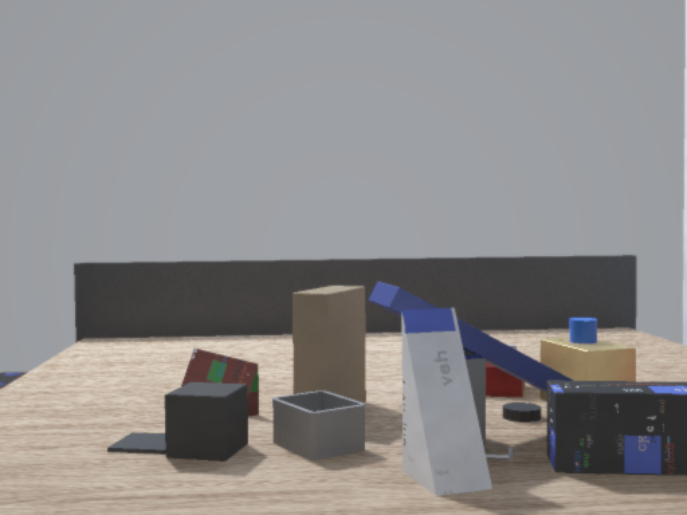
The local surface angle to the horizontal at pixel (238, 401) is 90 deg.
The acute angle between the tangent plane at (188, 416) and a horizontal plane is 90 deg.
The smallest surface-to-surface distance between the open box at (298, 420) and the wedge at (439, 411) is 6 cm.
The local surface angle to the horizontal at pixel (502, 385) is 90 deg.
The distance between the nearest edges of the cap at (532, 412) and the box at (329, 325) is 15 cm.
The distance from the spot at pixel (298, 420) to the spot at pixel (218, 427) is 7 cm.
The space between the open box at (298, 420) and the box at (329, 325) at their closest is 5 cm.
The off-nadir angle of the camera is 87 deg.
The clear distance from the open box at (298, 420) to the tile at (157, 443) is 8 cm.
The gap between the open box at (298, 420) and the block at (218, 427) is 2 cm.
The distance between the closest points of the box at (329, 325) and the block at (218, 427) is 10 cm.
